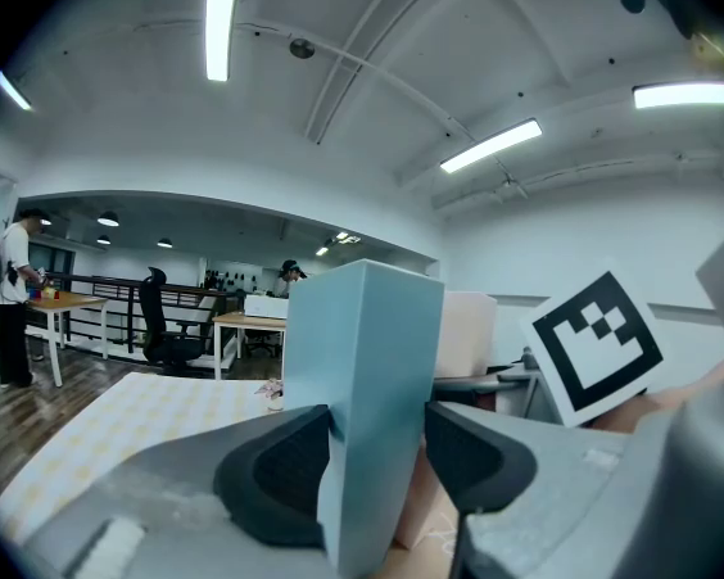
The distance between the lens and the point at (x=521, y=153) is 1.8 m.
Comparing how far the point at (x=523, y=185) and the blue box located at (x=374, y=360) are from the camera, the nearer is the blue box located at (x=374, y=360).
In camera coordinates, the point at (x=230, y=158) has a depth of 2.1 m.
Looking at the point at (x=498, y=206) and the point at (x=306, y=460), what sits nearer the lens is the point at (x=306, y=460).
The point at (x=293, y=155) lies at roughly 2.5 m from the camera.
